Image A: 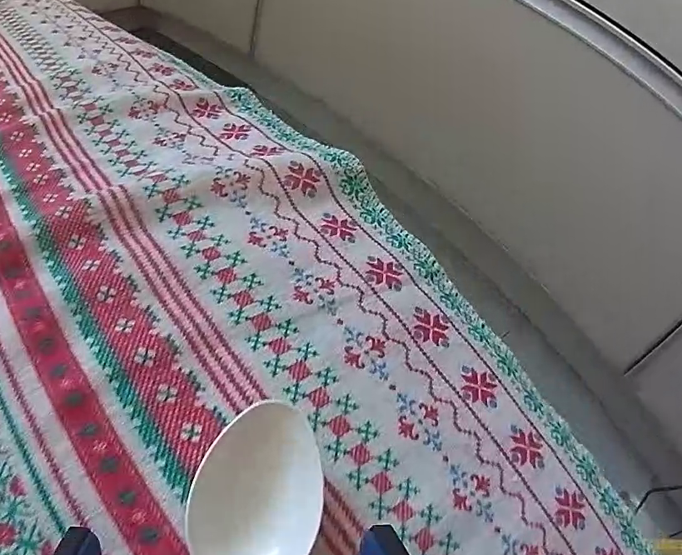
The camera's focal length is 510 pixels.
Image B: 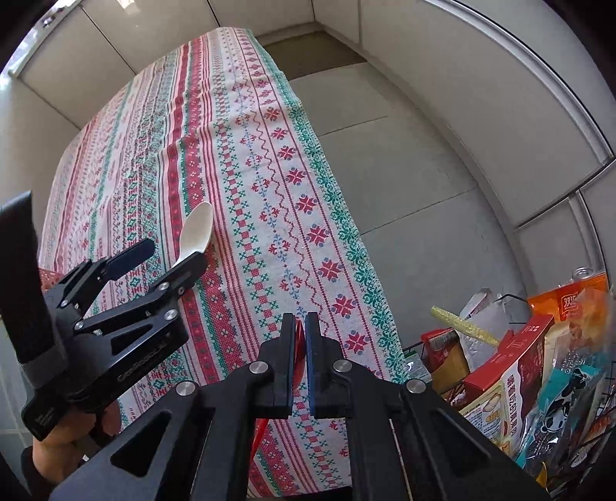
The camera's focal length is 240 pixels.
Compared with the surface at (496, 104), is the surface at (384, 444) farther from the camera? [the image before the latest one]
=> No
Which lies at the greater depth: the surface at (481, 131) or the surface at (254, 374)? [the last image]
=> The surface at (481, 131) sits farther back.
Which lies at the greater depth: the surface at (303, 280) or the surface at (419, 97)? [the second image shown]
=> I think the surface at (419, 97).
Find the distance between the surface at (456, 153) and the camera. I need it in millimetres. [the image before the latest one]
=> The depth is 648 millimeters.
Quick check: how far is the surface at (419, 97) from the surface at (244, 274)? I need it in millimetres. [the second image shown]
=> I get 672 millimeters.
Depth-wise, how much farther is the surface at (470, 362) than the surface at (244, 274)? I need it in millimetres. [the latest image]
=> About 88 millimeters.
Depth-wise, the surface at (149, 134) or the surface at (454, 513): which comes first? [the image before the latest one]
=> I'd say the surface at (454, 513).
